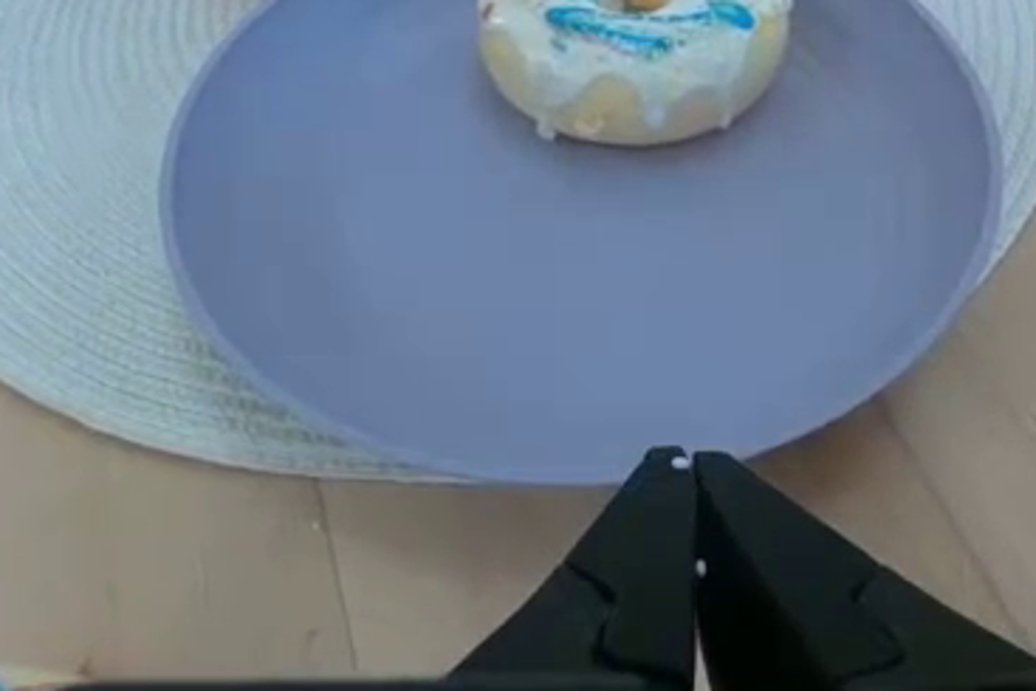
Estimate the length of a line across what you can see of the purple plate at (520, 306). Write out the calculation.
Physical span ≈ 18.8 cm
Edges: (165, 187), (997, 187)
Apparent span = 997 − 165 = 832 px
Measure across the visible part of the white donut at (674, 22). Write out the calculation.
Physical span ≈ 7.7 cm
Edges: (481, 22), (786, 22)
Apparent span = 786 − 481 = 305 px
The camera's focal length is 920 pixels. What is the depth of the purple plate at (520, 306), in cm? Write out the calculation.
Depth = focal length × physical span / apparent span = 920 × 18.8 / 832 = 20.8 cm
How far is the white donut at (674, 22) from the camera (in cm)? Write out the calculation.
Depth = focal length × physical span / apparent span = 920 × 7.7 / 305 = 23.2 cm
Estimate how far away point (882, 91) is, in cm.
24.2
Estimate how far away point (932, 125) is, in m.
0.229
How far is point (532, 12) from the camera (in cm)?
22.6
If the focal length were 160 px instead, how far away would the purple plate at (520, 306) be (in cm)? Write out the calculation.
Depth = focal length × physical span / apparent span = 160 × 18.8 / 832 = 3.6 cm
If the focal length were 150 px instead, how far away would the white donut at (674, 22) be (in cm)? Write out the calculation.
Depth = focal length × physical span / apparent span = 150 × 7.7 / 305 = 3.8 cm
